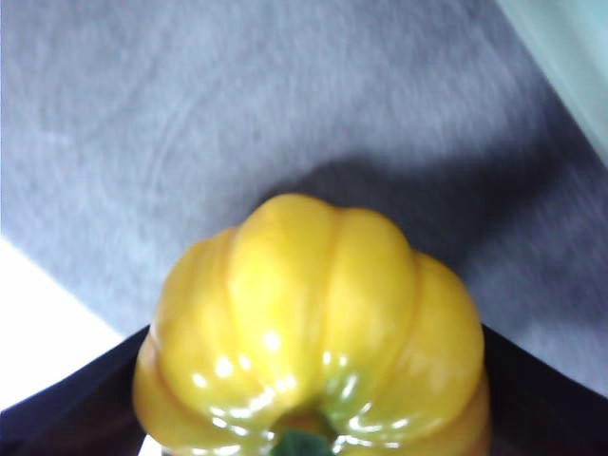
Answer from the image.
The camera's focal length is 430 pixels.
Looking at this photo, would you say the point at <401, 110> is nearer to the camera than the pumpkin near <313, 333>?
no
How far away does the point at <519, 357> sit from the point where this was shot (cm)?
9.4 centimeters
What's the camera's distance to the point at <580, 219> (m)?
0.116 meters
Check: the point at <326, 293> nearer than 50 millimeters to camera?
no
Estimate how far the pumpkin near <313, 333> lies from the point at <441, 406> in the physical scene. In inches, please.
1.0 inches
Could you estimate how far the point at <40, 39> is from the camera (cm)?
11.3 centimeters
